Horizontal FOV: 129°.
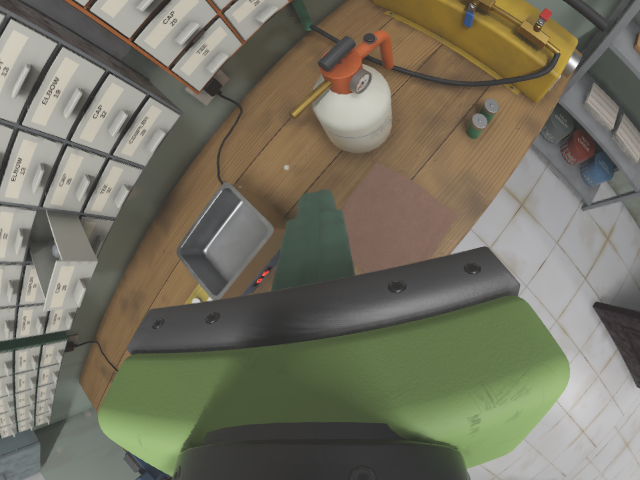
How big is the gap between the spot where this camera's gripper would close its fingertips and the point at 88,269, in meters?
0.34

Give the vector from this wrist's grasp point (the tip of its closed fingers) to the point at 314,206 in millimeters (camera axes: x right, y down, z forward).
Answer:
(-2, 2, -28)

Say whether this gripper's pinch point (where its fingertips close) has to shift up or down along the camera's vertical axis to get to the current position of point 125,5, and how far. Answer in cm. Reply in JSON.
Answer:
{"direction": "up", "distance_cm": 23.9}

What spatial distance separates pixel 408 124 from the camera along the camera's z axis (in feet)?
1.81

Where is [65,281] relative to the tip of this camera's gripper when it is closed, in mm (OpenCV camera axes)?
(-341, 76, 86)

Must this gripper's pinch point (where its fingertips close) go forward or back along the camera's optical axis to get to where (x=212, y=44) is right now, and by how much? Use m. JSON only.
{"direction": "forward", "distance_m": 0.136}

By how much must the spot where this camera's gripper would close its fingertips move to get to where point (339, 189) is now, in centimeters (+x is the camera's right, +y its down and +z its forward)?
(4.1, -8.4, 39.7)

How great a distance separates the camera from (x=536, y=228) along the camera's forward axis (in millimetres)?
1191

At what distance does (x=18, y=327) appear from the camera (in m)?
0.30

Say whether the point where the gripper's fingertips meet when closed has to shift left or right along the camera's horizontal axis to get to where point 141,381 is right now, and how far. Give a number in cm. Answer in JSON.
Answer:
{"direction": "left", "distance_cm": 4.4}

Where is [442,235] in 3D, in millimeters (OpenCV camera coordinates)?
(240, -9, 521)

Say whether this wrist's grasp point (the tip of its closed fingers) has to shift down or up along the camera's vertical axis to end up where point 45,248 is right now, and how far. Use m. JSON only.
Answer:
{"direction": "down", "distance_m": 0.035}

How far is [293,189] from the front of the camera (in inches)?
23.90

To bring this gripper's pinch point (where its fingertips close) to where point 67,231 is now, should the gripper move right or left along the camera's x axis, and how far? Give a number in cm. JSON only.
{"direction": "left", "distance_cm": 35.7}

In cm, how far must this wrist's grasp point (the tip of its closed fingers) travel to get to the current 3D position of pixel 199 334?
12.9

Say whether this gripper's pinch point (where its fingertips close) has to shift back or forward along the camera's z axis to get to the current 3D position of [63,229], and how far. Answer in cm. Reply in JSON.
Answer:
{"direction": "forward", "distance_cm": 10.2}

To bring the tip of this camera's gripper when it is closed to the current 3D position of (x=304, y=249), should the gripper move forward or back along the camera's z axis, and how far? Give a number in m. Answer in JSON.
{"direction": "back", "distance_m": 0.068}

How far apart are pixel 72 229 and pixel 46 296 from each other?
0.10 m

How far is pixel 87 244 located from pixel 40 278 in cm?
11.2

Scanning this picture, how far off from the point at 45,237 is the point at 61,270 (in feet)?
0.56
